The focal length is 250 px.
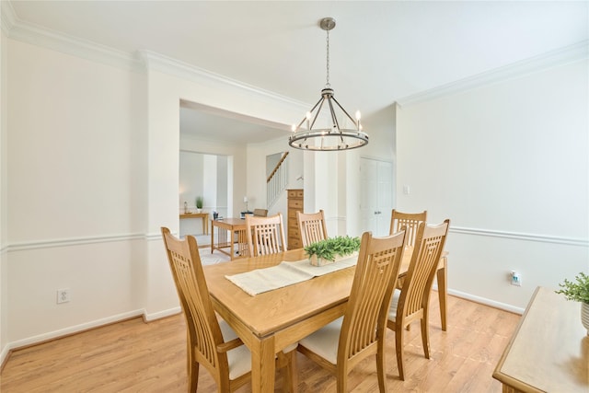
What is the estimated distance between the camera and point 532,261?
8.11ft

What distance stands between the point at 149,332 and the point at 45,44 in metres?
2.56

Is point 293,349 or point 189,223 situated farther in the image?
point 189,223

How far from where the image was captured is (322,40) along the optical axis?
211 cm

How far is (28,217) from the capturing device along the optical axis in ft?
6.48

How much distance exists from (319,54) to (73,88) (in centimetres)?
220

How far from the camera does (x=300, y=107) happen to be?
359cm

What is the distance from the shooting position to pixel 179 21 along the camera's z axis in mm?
1895

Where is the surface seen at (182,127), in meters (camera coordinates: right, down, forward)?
(-2.19, -1.35, 4.84)

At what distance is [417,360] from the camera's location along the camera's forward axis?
1.82 m

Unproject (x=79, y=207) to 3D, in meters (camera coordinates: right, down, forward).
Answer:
(-1.89, 0.10, 2.18)

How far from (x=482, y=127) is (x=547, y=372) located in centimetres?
272

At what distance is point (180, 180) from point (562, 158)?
7515 mm

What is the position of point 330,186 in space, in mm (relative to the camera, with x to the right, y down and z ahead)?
(600, -167, 4086)

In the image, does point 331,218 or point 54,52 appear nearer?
point 54,52

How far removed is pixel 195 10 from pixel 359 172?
3.38 m

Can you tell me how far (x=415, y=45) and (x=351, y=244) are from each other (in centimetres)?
183

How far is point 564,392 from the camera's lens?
0.72m

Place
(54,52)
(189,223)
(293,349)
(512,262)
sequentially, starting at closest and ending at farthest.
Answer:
(293,349), (54,52), (512,262), (189,223)

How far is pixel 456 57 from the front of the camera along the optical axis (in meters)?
2.38

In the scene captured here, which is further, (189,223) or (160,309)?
(189,223)

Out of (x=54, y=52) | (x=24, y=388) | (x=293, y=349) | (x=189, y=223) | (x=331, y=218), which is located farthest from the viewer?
(x=189, y=223)

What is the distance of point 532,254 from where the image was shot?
2.47 metres
